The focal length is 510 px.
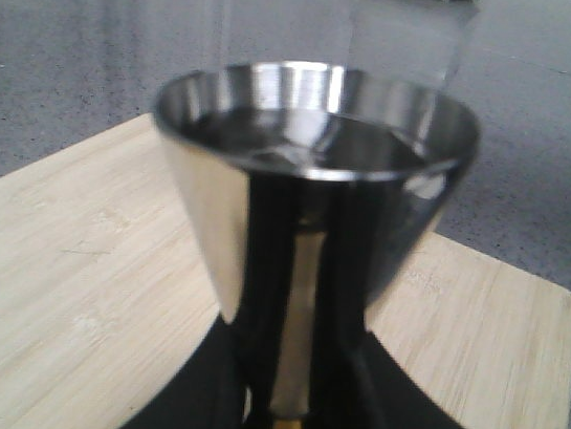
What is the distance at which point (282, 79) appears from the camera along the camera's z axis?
98 mm

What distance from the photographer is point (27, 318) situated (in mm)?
203

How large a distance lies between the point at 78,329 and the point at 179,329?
0.124 feet

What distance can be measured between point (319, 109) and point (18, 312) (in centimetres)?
16.3

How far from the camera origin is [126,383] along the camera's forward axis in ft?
0.611

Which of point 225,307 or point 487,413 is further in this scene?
point 487,413

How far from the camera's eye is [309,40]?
0.586 metres

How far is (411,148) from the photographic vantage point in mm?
91

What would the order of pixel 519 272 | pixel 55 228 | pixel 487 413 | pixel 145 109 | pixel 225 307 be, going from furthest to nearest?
1. pixel 145 109
2. pixel 519 272
3. pixel 55 228
4. pixel 487 413
5. pixel 225 307

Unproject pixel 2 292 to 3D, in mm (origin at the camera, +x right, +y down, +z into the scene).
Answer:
(-113, 31, 211)

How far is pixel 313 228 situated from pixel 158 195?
225mm

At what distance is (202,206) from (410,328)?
177mm

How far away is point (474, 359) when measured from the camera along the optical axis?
21.7 cm

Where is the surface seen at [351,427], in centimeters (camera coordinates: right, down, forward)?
(0.9, 2.8, 7.1)

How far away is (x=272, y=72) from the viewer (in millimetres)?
98

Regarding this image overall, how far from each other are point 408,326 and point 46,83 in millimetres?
334

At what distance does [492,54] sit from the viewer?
2.117 ft

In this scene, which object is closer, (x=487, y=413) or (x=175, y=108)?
(x=175, y=108)

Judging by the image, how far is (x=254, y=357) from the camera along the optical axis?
8.3 cm

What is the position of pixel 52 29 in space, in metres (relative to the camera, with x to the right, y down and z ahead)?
(-0.223, -0.177, 0.496)

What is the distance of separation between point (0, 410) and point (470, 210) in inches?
11.18

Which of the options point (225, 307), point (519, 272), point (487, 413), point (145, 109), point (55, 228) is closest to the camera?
point (225, 307)

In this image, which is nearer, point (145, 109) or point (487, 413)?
point (487, 413)
